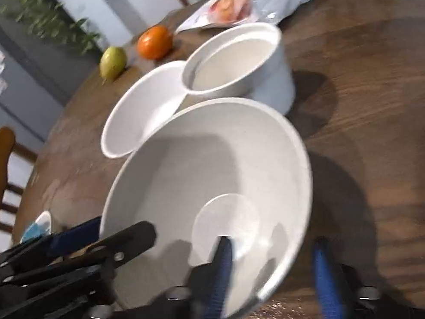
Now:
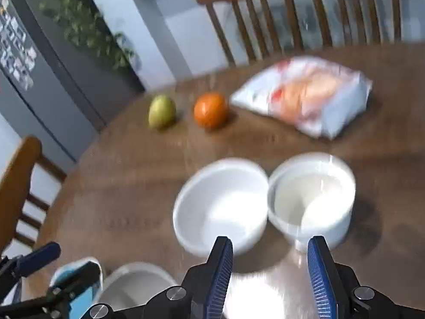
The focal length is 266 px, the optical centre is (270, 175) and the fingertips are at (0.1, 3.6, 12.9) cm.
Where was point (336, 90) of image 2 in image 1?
out of view
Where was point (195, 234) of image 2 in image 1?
[124, 145]
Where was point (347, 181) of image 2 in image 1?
[273, 37]
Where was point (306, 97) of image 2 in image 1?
out of view
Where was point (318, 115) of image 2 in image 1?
[251, 8]
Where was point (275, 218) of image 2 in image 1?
[195, 92]
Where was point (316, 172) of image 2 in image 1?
[237, 41]
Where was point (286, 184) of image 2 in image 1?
[206, 62]
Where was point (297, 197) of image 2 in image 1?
[220, 68]
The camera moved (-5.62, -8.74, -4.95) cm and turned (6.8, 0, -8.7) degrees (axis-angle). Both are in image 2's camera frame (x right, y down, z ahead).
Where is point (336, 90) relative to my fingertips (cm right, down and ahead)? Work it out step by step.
Same point in image 1: out of view, so can't triangulate
Estimated depth ~ 33.1 cm
Right of the camera ~ 8.7 cm
Down from the camera ~ -11.2 cm
From the fingertips = (right, down, depth) - fingertips = (8.7, -11.2, 33.1) - (0.1, 3.6, 12.9) = (8.6, -14.8, 20.2) cm
Between the fingers? no
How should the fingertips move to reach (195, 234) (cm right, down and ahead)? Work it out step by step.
Same point in image 1: (124, 145)
Lens distortion: too large to triangulate
Estimated depth ~ 29.7 cm
Right of the camera ~ -8.8 cm
Down from the camera ~ 7.0 cm
From the fingertips = (right, down, depth) - fingertips = (-8.8, 7.0, 29.7) - (0.1, 3.6, 12.9) = (-8.9, 3.4, 16.8) cm
Between the fingers? no
